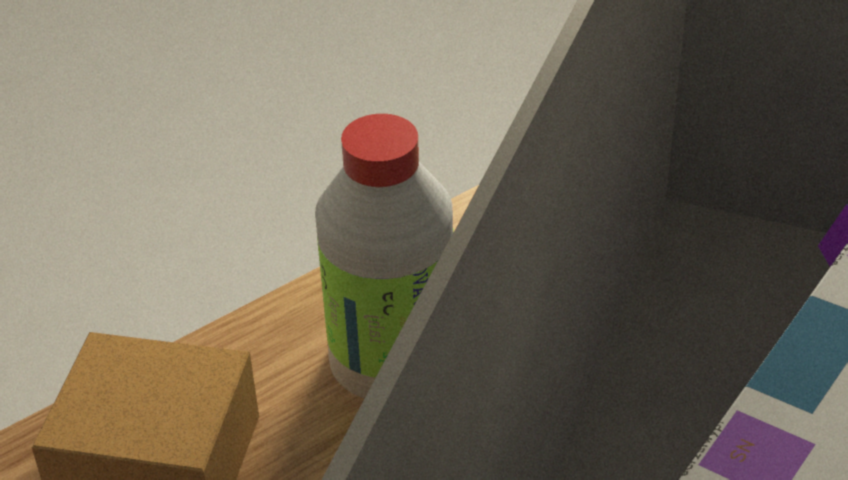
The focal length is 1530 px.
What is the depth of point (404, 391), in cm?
37.2
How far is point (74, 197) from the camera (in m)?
1.718
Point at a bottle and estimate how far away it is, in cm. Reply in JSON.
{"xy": [376, 243], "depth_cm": 59.7}
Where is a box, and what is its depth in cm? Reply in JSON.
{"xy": [149, 413], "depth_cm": 59.8}
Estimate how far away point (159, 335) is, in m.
1.552
